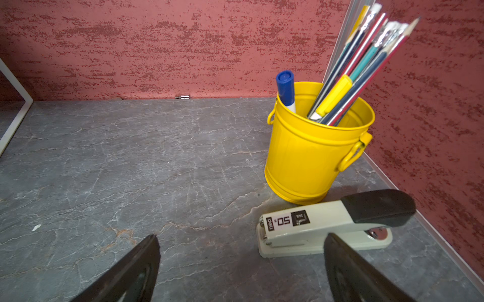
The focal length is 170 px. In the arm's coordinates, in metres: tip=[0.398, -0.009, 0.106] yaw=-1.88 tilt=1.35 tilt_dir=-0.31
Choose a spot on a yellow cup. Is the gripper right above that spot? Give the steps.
Yellow cup: at (306, 162)
Spot straight below the gripper: (238, 293)
Gap right in the image ≈ 0.069 m
Gap up in the image ≈ 0.088 m
Image right, in the arm's axes = (cos(yaw), sin(yaw)) = (cos(-1.88), sin(-1.88)) = (-0.304, -0.953)
Image up, in the arm's axes = (-sin(yaw), cos(yaw)) = (0.953, -0.304)
Move = gap right * image right + gap up * image up = 0.069 * (-0.304, -0.953) + 0.088 * (0.953, -0.304) = (0.063, -0.093) m
Goal = tip + move = (0.398, -0.009) + (0.063, -0.093) = (0.461, -0.102) m
Length of the move = sqrt(0.063^2 + (-0.093)^2) = 0.112 m
Lined up (within 0.02 m)? 0.112 >= 0.02, so no
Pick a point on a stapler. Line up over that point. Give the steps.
Stapler: at (314, 227)
Spot straight below the gripper: (238, 293)
Gap right in the image ≈ 0.070 m
Gap up in the image ≈ 0.038 m
Image right, in the arm's axes = (cos(yaw), sin(yaw)) = (cos(-1.88), sin(-1.88)) = (-0.304, -0.953)
Image up, in the arm's axes = (-sin(yaw), cos(yaw)) = (0.953, -0.304)
Move = gap right * image right + gap up * image up = 0.070 * (-0.304, -0.953) + 0.038 * (0.953, -0.304) = (0.015, -0.078) m
Goal = tip + move = (0.398, -0.009) + (0.015, -0.078) = (0.413, -0.087) m
Length of the move = sqrt(0.015^2 + (-0.078)^2) = 0.079 m
Lined up before moving (within 0.02 m)? 0.079 >= 0.02, so no
